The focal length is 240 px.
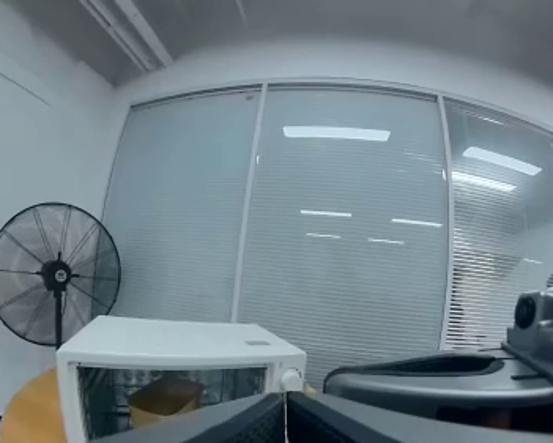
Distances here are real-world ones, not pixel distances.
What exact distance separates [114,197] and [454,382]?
6.302 feet

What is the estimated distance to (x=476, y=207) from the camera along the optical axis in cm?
107.5

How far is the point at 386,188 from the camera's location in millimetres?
1188

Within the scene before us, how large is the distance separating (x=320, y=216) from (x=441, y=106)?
1.051 m

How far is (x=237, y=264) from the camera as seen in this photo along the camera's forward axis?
4.012ft

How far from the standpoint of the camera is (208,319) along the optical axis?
118.0 cm

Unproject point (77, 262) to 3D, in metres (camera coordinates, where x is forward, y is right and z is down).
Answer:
(1.161, -1.181, 0.193)

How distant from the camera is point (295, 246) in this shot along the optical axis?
1.192m

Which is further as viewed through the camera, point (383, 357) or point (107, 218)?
point (107, 218)

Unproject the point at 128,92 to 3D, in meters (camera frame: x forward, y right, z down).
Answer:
(1.778, -1.233, -1.142)

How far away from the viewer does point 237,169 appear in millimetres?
1378

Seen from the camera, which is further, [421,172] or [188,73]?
[188,73]

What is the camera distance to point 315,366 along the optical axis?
101.2 centimetres

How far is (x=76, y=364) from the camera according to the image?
23.2cm

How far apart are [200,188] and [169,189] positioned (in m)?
0.226

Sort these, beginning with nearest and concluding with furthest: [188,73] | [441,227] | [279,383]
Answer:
[279,383] < [441,227] < [188,73]

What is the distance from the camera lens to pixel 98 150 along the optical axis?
1.654 meters

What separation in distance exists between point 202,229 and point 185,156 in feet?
1.682

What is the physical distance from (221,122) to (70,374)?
1.524 metres

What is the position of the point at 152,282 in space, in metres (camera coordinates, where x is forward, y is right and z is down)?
(1.301, -0.755, 0.349)

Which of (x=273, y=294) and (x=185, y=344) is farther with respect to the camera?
(x=273, y=294)

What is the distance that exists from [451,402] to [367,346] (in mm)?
1136

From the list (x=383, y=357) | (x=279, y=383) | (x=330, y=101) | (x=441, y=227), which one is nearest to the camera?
(x=279, y=383)
